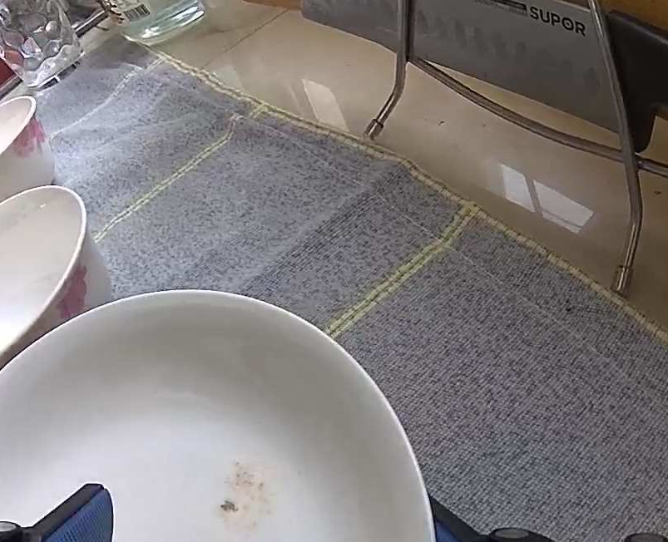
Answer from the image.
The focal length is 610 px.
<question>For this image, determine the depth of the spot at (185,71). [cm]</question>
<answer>41.5 centimeters</answer>
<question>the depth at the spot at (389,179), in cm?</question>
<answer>27.5 centimeters</answer>
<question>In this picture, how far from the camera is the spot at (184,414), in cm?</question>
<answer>16.4 centimeters</answer>
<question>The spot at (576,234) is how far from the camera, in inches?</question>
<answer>9.0 inches</answer>
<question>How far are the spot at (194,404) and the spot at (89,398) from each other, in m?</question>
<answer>0.035 meters</answer>
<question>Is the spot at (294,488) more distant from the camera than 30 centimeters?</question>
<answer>no</answer>
